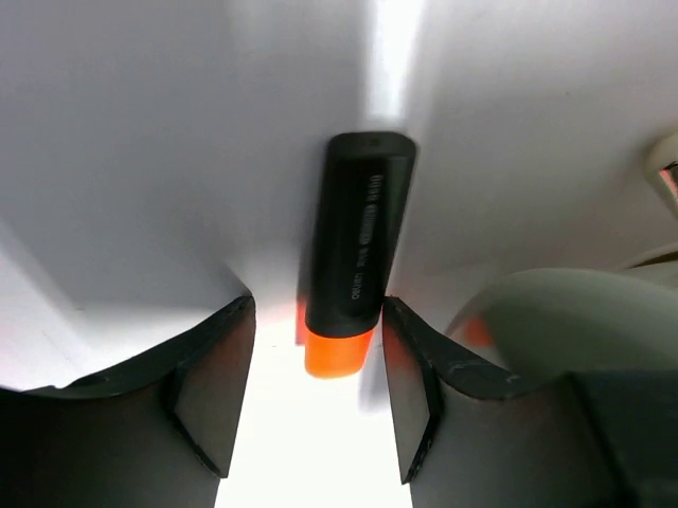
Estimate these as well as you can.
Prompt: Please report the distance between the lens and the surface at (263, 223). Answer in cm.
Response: 12.3

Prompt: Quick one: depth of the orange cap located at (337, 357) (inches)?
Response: 6.1

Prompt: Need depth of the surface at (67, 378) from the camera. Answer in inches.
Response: 6.3

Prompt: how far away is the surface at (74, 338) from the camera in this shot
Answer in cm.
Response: 14.3

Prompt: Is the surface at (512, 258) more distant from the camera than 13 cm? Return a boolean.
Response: true

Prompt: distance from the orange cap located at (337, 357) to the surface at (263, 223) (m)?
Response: 0.061

